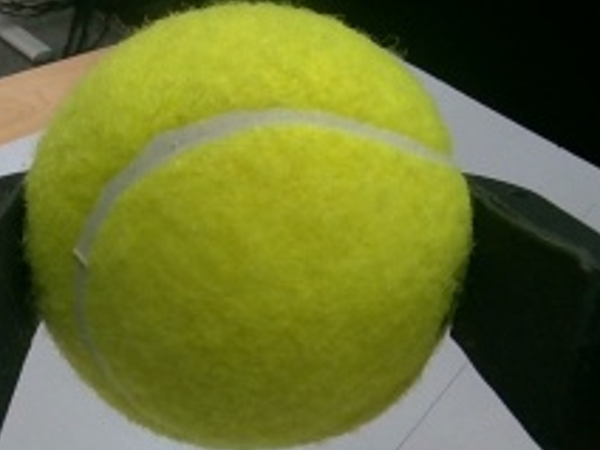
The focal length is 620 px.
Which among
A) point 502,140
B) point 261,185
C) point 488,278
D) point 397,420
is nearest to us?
point 261,185

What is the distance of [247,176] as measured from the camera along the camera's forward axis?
0.077 m

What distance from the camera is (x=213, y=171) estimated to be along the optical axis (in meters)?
0.076

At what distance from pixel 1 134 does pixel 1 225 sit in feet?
1.273

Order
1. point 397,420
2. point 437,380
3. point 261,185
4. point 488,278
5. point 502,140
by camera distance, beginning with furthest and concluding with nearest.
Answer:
1. point 502,140
2. point 437,380
3. point 397,420
4. point 488,278
5. point 261,185

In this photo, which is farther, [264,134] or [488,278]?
[488,278]

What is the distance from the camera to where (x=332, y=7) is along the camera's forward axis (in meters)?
1.367

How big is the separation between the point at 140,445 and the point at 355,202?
0.219 metres

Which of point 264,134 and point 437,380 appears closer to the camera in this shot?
point 264,134

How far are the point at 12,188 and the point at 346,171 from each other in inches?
2.12

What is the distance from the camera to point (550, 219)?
0.317 ft

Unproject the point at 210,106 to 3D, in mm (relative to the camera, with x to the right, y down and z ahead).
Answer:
(-12, -15, 80)

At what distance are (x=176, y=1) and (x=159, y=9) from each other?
0.100m

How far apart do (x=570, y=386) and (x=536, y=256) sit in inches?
0.71

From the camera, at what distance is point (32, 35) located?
6.099ft

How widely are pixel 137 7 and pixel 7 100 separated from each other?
1.544 m

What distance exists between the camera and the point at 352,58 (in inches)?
3.52

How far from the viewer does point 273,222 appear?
78mm

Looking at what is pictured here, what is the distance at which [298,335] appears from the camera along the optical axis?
8.1 centimetres

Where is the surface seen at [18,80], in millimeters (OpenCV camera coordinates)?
(-229, -119, 480)

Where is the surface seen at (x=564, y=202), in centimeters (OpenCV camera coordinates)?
(20.8, -1.7, 53.1)

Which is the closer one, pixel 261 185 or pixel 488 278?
pixel 261 185

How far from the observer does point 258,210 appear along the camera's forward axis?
0.077m
